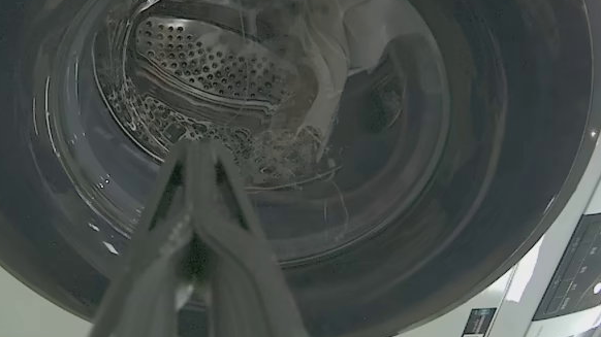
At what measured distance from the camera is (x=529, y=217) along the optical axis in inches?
16.21

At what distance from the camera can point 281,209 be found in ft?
1.599

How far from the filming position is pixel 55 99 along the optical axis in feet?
1.202

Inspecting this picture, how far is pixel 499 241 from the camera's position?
1.403 feet

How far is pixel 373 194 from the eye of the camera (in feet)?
1.507

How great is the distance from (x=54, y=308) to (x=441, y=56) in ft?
1.565

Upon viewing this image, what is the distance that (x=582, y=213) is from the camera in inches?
18.06

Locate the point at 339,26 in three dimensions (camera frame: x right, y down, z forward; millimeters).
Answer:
(28, -105, 383)

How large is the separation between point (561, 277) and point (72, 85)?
0.457m

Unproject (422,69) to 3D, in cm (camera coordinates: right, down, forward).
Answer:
(8.7, -7.3, 39.1)

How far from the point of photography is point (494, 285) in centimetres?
49.8

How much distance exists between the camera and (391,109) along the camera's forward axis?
42.4 centimetres

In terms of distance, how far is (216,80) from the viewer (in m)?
0.422

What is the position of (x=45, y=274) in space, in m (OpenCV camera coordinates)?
(-0.228, 0.099, 0.428)

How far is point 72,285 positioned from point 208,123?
19.5 cm

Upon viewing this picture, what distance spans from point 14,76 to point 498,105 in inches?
13.61

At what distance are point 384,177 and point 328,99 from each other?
8.2 cm

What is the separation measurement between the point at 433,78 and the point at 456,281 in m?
0.173
